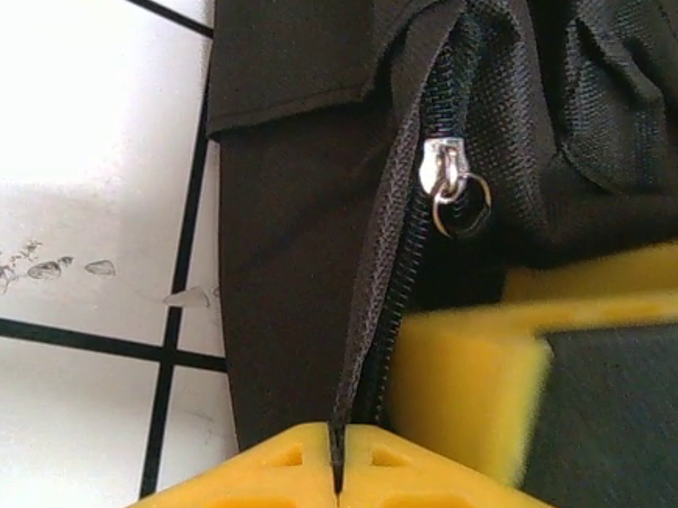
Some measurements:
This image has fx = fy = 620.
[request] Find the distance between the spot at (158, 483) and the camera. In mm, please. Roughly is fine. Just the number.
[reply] 148
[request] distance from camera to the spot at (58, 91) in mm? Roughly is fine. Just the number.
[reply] 156
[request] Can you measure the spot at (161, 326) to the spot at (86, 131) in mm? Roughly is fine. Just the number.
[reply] 54
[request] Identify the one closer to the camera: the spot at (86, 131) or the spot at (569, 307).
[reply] spot at (569, 307)
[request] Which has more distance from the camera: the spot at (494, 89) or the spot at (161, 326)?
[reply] spot at (161, 326)
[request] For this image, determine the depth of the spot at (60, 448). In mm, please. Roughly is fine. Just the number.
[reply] 137
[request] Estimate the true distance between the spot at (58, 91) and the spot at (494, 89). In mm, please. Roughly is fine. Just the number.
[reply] 112
